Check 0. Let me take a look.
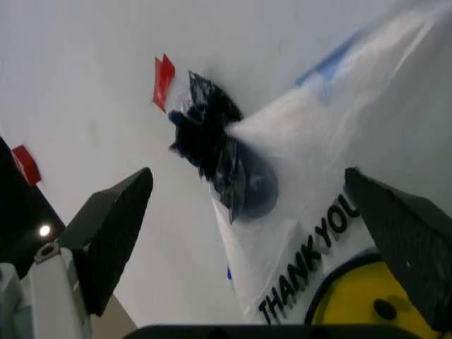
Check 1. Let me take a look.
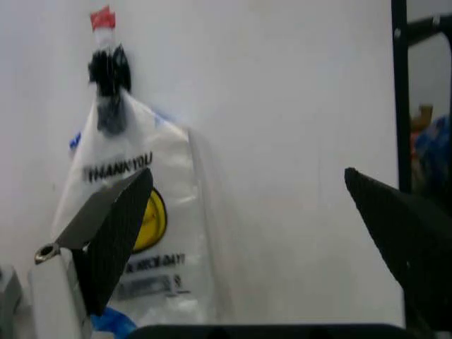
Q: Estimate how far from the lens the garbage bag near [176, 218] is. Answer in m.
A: Depth: 0.446 meters.
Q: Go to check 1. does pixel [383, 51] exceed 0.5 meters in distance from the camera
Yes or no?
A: no
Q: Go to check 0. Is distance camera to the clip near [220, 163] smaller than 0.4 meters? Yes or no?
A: yes
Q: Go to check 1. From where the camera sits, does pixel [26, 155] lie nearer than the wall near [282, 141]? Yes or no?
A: no
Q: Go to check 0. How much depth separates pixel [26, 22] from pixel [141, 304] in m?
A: The gap is 0.207 meters.
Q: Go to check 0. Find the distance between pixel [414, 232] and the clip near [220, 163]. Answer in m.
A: That's roughly 0.170 meters.
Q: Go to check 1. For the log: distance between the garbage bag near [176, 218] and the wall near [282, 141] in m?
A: approx 0.229 meters
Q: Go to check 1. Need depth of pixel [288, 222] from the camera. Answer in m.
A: About 0.432 meters from the camera.
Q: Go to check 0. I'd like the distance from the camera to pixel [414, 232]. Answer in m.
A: 0.081 meters from the camera.
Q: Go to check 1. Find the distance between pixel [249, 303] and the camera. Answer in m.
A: I'd estimate 0.475 meters.
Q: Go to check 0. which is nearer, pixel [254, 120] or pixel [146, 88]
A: Pixel [254, 120].
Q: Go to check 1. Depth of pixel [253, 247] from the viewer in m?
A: 0.456 meters from the camera.
